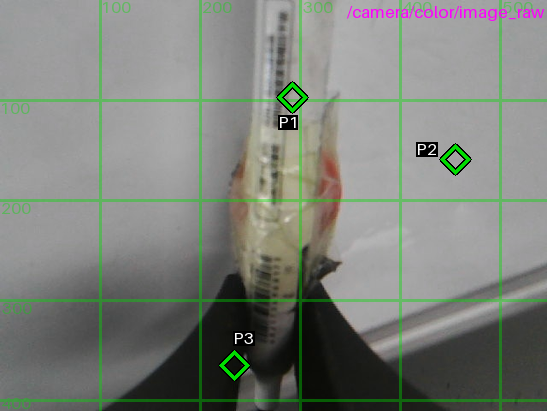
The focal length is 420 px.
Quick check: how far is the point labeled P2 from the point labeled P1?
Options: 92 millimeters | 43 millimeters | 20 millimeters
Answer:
92 millimeters
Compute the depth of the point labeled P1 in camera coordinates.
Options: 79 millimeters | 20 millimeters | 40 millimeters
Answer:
79 millimeters
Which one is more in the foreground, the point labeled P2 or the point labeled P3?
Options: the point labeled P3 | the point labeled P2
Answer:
the point labeled P3
